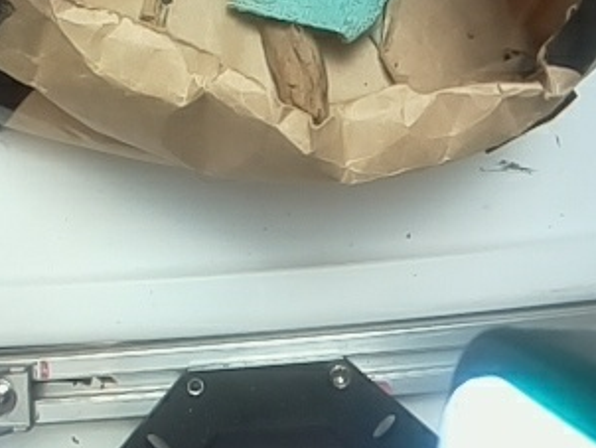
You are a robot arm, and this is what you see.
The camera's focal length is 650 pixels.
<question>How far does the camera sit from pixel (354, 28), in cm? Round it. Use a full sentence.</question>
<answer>Pixel (354, 28) is at a depth of 28cm.</answer>
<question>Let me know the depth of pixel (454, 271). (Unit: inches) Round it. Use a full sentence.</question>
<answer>Along the camera's viewing axis, pixel (454, 271) is 12in out.</answer>
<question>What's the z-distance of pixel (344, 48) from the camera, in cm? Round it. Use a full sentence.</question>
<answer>Seen from the camera, pixel (344, 48) lies at a depth of 29cm.</answer>
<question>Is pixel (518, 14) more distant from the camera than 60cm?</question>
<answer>Nope.</answer>
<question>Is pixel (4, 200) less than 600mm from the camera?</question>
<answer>Yep.</answer>
